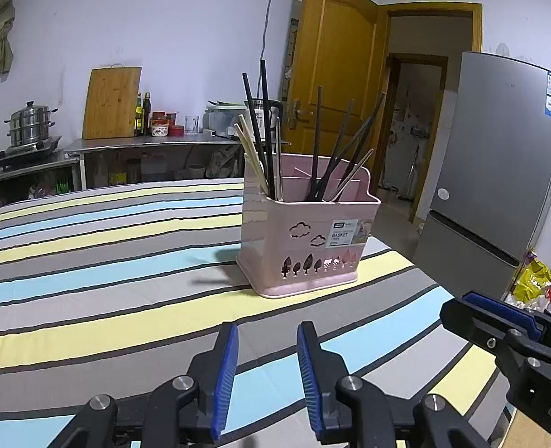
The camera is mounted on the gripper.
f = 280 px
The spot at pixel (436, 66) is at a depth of 98.7 inches.
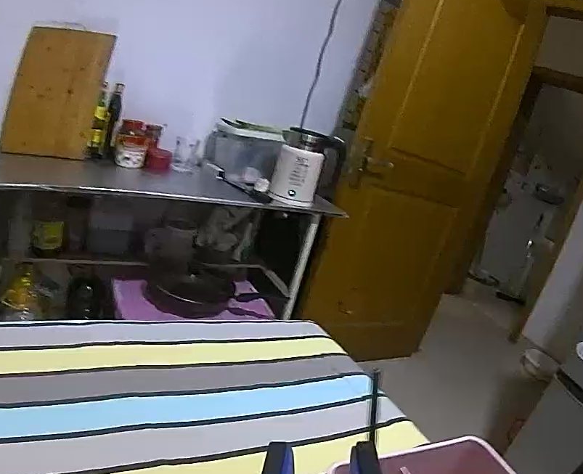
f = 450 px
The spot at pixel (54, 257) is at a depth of 54.3 inches.
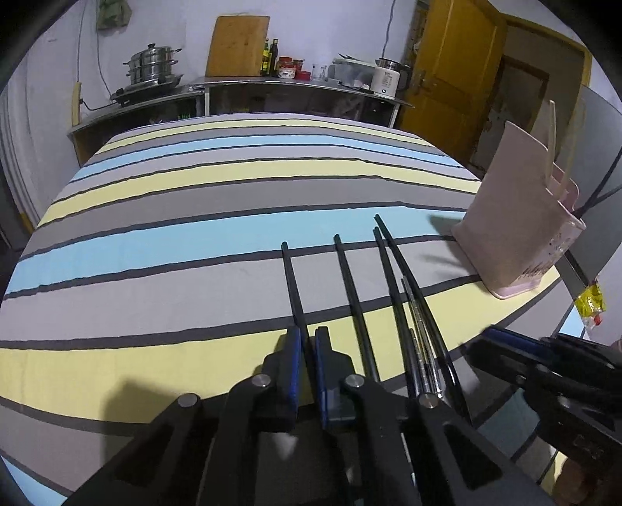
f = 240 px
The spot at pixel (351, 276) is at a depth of 6.4 inches.
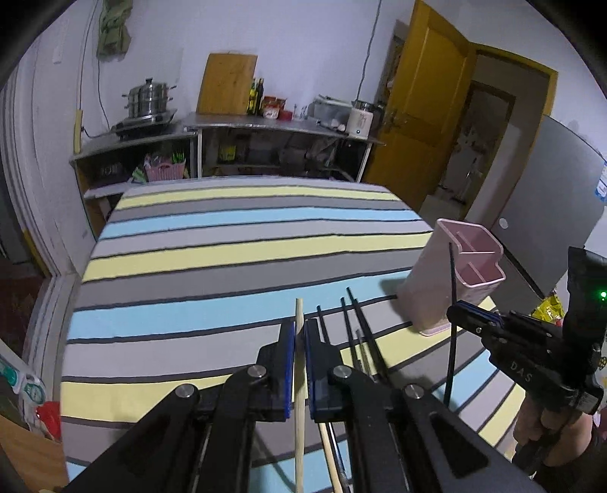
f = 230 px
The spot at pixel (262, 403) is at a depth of 2.7 inches.
